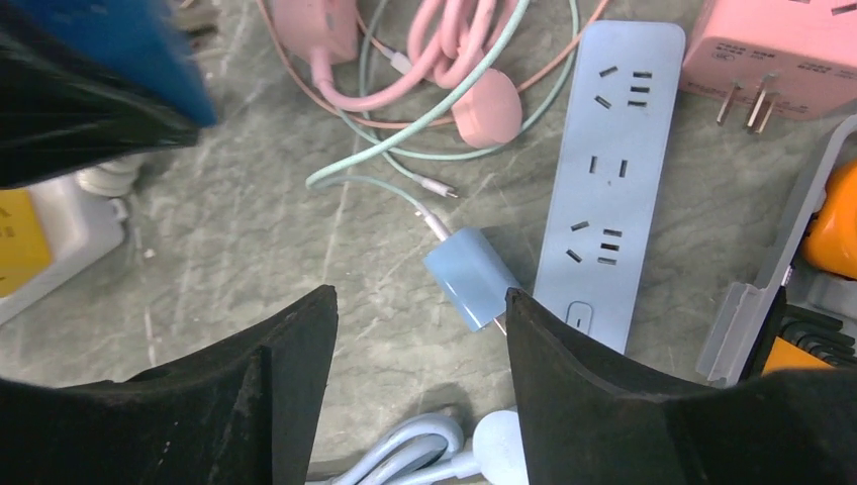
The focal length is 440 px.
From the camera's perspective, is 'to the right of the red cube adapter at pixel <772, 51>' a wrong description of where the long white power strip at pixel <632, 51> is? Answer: yes
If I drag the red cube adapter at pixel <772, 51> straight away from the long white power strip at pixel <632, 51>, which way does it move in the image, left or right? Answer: right
